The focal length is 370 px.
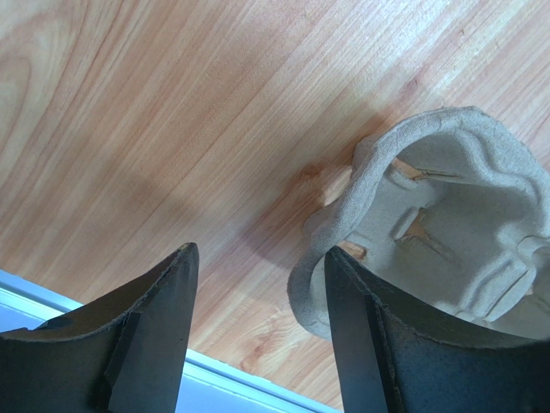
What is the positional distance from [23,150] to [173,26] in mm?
71

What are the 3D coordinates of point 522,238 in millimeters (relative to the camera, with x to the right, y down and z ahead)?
(100, 13, 153)

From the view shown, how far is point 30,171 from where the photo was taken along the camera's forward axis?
0.137m

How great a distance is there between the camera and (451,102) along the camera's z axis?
17.2 cm

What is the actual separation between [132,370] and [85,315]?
0.65 inches

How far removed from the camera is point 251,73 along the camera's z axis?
143 millimetres

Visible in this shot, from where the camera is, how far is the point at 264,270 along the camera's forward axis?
0.187m

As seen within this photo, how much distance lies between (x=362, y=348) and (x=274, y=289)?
10.1 centimetres

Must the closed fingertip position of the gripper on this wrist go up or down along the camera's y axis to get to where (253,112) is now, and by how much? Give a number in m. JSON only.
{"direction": "up", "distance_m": 0.058}

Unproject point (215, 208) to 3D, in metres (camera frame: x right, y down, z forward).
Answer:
(-0.027, 0.001, 0.165)

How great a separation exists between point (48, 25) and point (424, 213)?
0.168 meters

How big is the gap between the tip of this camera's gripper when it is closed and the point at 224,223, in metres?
0.030

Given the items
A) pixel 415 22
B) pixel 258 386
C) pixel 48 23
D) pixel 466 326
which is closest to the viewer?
pixel 466 326

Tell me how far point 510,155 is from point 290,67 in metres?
0.085

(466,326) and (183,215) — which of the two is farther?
(183,215)

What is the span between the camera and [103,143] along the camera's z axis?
0.459 feet

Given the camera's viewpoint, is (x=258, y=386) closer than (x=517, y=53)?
No

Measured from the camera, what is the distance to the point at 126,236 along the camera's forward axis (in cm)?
15.9

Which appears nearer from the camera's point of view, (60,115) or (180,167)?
(60,115)

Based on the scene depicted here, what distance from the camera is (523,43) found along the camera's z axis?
6.63 inches

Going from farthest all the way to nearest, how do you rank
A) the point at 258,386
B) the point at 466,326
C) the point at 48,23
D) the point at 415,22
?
the point at 258,386 > the point at 415,22 > the point at 48,23 > the point at 466,326

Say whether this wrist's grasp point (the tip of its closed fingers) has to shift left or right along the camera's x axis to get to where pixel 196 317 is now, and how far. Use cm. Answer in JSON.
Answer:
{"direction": "left", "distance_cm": 3.6}

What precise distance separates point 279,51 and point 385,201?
0.081m

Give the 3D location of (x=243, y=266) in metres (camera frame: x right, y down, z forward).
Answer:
(-0.016, 0.029, 0.182)

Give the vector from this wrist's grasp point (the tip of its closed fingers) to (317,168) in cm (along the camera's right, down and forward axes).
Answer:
(2.4, -3.7, 2.0)

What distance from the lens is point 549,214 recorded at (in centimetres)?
14.5

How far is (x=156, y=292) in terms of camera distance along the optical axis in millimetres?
95
